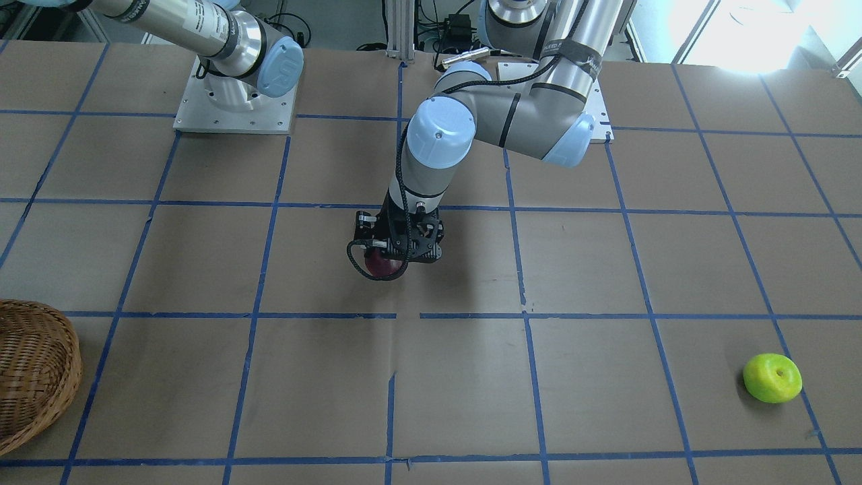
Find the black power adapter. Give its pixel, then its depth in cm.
(455, 30), 223.1 cm
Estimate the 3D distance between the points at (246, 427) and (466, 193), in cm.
59.8
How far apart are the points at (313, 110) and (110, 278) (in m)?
0.543
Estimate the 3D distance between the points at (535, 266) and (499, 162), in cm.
26.2
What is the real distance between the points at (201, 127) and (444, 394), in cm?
78.3
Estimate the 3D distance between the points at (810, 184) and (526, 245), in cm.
68.2
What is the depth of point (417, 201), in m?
0.629
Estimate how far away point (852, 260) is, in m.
0.957
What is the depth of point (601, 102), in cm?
114.2
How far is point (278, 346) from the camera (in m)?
0.818
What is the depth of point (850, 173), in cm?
108.2
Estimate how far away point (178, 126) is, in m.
1.041
